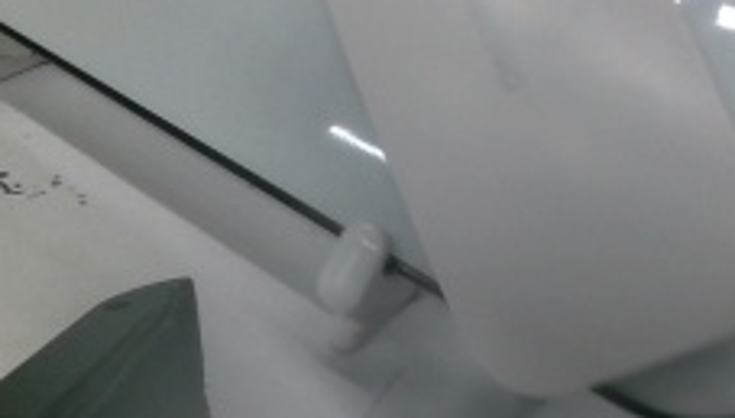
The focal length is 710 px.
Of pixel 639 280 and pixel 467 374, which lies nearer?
pixel 639 280

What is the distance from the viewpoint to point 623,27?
13.1cm

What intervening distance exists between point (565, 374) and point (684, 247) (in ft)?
0.107

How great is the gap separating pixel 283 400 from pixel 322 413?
10mm

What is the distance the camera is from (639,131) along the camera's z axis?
0.127 m

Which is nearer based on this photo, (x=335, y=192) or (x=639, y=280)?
(x=639, y=280)

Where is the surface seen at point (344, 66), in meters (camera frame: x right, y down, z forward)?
(-0.005, -0.035, 0.182)

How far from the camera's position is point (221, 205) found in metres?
0.219

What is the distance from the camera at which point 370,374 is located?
17.6 centimetres

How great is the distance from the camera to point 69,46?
0.225 metres

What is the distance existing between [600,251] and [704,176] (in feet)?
0.075

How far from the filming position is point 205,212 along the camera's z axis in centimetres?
21.8

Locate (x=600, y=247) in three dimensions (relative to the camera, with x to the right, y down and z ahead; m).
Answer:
(0.044, 0.007, 0.128)

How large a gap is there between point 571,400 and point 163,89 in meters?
0.140

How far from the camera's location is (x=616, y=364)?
12.6 cm

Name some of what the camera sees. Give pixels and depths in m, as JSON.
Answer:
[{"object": "eraser", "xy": [542, 118], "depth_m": 0.135}]

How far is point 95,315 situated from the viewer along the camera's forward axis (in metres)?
0.086

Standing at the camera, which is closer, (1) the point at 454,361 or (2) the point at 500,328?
(2) the point at 500,328
